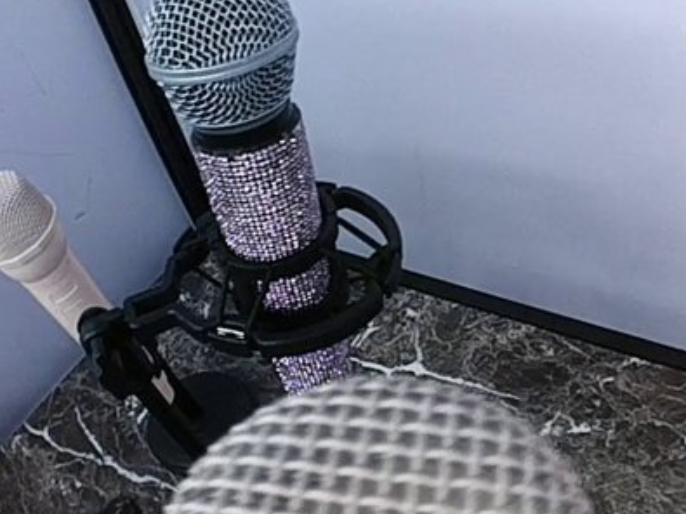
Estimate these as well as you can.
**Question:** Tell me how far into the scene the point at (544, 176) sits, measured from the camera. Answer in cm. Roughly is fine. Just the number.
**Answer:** 46

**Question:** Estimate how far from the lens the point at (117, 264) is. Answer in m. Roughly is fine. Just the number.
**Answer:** 0.73

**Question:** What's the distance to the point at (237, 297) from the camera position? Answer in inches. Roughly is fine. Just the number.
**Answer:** 9

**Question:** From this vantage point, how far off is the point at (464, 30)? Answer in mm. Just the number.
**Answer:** 412

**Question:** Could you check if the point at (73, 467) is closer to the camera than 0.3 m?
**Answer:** No

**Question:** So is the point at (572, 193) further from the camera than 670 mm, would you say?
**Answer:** No

